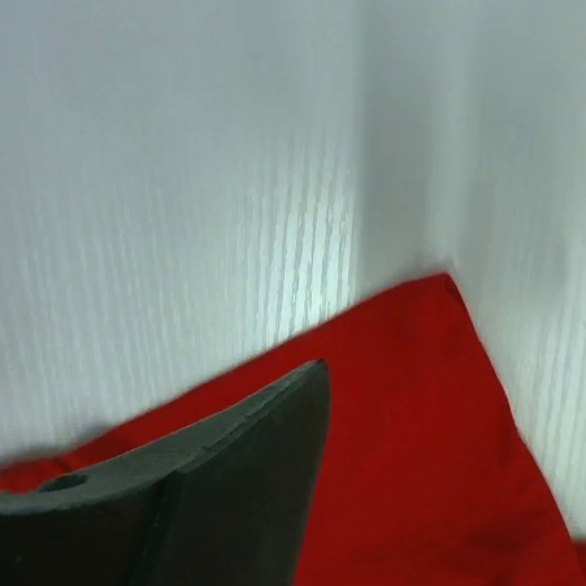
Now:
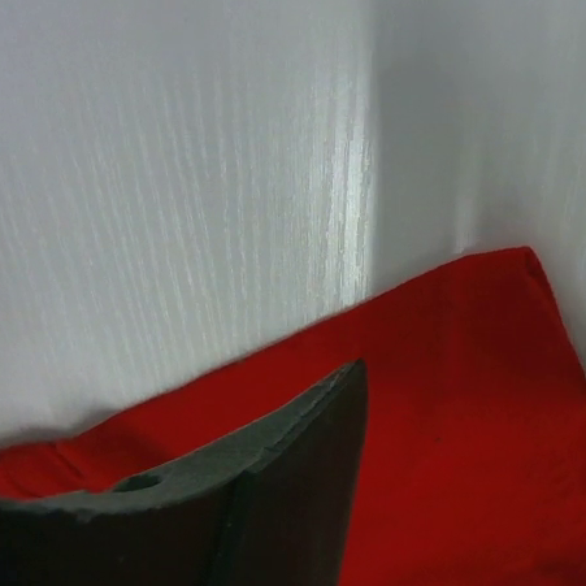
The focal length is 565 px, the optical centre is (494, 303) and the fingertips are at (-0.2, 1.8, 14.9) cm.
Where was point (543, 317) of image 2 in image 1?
[462, 329]
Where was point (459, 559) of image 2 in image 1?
[402, 540]
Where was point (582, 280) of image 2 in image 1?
[489, 297]
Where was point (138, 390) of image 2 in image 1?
[134, 407]
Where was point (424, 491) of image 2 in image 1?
[372, 481]
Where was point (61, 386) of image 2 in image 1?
[65, 408]
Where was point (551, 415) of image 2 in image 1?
[472, 409]
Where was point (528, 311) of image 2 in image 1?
[450, 323]
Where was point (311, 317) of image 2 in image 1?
[283, 336]
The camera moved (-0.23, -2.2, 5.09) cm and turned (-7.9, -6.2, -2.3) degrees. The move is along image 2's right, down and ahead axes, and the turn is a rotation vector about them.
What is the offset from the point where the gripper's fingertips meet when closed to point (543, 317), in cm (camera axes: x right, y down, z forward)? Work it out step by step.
Match in image 1: (462, 329)
Lens distortion: small
With the camera's turn undone = (462, 329) rotated by (7.9, 6.2, 2.3) degrees = (524, 251)
Shift in y = 251 - 317 = -66 px
Pixels from centre = 251 - 303 = -52 px
Depth = (focal length * move down - pixels from centre * move ahead) / shift = (565 * (-2.2) - (-52) * 5.09) / (-66) = (-1243 - (-264.68)) / (-66) = -978.32 / (-66) = 14.8 cm
Right of the camera = (x - centre x) * depth / focal length = (543 - 494) * 14.8 / 565 = 1.3 cm
Down from the camera = (y - centre y) * depth / focal length = (317 - 303) * 14.8 / 565 = 0.4 cm
From the fingertips = (right, down, depth) - fingertips = (1.3, 0.4, 14.8) - (-0.2, 1.8, 14.9) = (1.5, -1.4, -0.1) cm
Between the fingers? maybe
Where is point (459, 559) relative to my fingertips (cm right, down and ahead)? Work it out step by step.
Match in image 1: (402, 540)
Lens distortion: small
With the camera's turn undone = (402, 540) rotated by (7.9, 6.2, 2.3) degrees = (459, 448)
Shift in y = 448 - 559 = -111 px
Pixels from centre = 448 - 303 = 145 px
Depth = (focal length * move down - pixels from centre * move ahead) / shift = (565 * (-2.2) - 145 * 5.09) / (-111) = (-1243 - 738.05) / (-111) = -1981.05 / (-111) = 17.8 cm
Right of the camera = (x - centre x) * depth / focal length = (459 - 494) * 17.8 / 565 = -1.1 cm
Down from the camera = (y - centre y) * depth / focal length = (559 - 303) * 17.8 / 565 = 8.1 cm
From the fingertips = (right, down, depth) - fingertips = (-1.1, 8.1, 17.8) - (-0.2, 1.8, 14.9) = (-0.9, 6.3, 2.9) cm
Between the fingers? no
